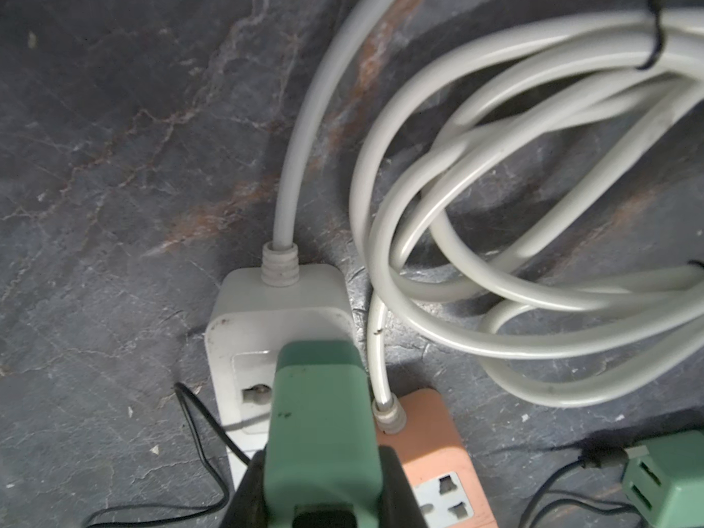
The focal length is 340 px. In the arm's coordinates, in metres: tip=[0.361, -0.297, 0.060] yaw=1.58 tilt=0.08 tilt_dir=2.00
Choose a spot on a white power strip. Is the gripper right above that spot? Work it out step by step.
White power strip: at (251, 324)
Spot straight below the gripper: (311, 348)
Error right in the image ≈ -0.020 m
Error up in the image ≈ 0.029 m
Image right, in the arm's axes = (cos(yaw), sin(yaw)) = (cos(1.58), sin(1.58)) = (-0.009, 1.000)
Image up, in the arm's axes = (-sin(yaw), cos(yaw)) = (-1.000, -0.009)
Move = error right × image right + error up × image up = -0.020 × (-0.009, 1.000) + 0.029 × (-1.000, -0.009) = (-0.029, -0.020) m
New position = tip + move = (0.361, -0.297) + (-0.029, -0.020) = (0.332, -0.317) m
Distance to move = √((-0.029)² + (-0.020)²) = 0.035 m
Lined up (within 0.02 m)? 0.035 ≥ 0.02, so no
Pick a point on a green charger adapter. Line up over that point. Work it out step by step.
Green charger adapter: at (320, 409)
Spot straight below the gripper: (311, 348)
Error right in the image ≈ 0.000 m
Error up in the image ≈ 0.019 m, after correcting for the viewing angle (in raw pixels, the point is below the landing spot)
Image right, in the arm's axes = (cos(yaw), sin(yaw)) = (cos(1.58), sin(1.58)) = (-0.009, 1.000)
Image up, in the arm's axes = (-sin(yaw), cos(yaw)) = (-1.000, -0.009)
Move = error right × image right + error up × image up = 0.000 × (-0.009, 1.000) + 0.019 × (-1.000, -0.009) = (-0.019, 0.000) m
New position = tip + move = (0.361, -0.297) + (-0.019, 0.000) = (0.342, -0.297) m
Distance to move = √((-0.019)² + 0.000²) = 0.019 m
Lined up already (within 0.02 m)? 0.019 < 0.02, so yes
